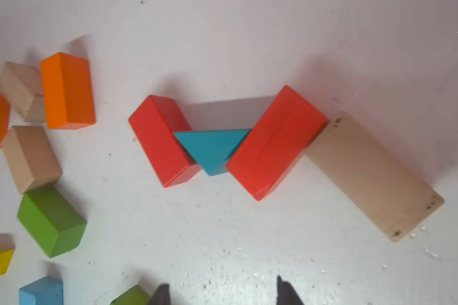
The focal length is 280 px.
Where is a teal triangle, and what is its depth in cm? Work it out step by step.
Position in the image: (212, 150)
Edge pixels: (212, 131), (214, 175)
Apparent size = sqrt((214 - 212)**2 + (175 - 131)**2) = 44 px
True size ~ 2.7 cm
Distance = focal length * true size / apparent size = 280 * 2.7 / 44 = 17.2 cm
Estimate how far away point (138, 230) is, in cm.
24.8
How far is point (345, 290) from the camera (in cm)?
17.4
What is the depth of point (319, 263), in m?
0.182
